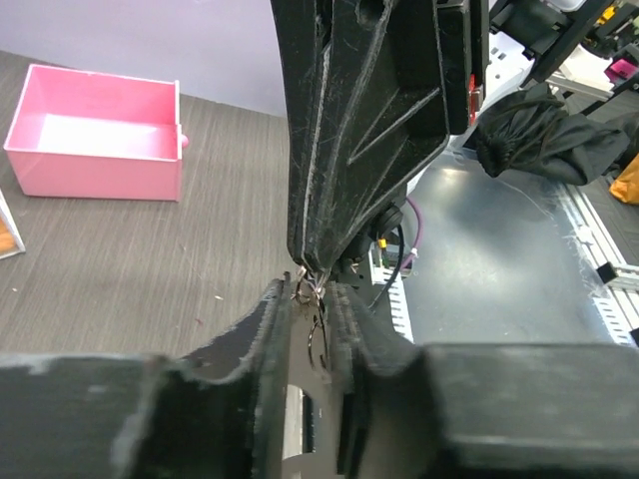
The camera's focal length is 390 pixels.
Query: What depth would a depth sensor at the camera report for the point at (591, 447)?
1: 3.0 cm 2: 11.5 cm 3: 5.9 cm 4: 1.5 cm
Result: 1: 3.0 cm
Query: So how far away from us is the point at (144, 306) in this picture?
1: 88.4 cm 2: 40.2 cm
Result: 2: 40.2 cm
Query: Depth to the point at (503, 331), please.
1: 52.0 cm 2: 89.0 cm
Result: 1: 52.0 cm
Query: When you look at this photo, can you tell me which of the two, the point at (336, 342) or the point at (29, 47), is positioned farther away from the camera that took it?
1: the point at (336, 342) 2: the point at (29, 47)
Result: 2: the point at (29, 47)
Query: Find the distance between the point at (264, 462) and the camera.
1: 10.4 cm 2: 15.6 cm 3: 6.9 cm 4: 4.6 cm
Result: 3: 6.9 cm
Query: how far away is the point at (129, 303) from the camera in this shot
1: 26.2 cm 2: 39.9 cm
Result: 2: 39.9 cm
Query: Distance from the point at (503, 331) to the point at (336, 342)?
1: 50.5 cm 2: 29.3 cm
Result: 1: 50.5 cm
